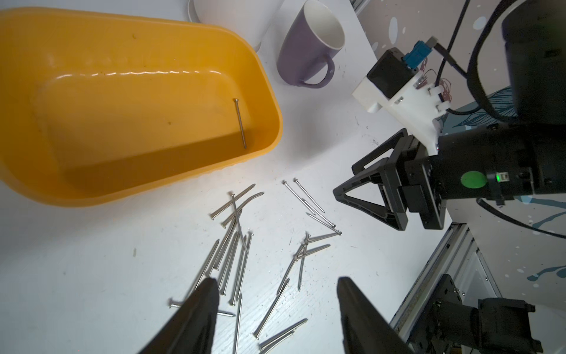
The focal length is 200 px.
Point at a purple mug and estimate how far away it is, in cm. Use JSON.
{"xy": [315, 38], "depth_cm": 28.6}
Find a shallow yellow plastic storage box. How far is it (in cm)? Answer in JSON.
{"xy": [121, 90], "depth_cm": 23.1}
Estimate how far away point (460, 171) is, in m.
0.161
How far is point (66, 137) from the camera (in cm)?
19.8
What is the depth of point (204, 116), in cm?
27.4
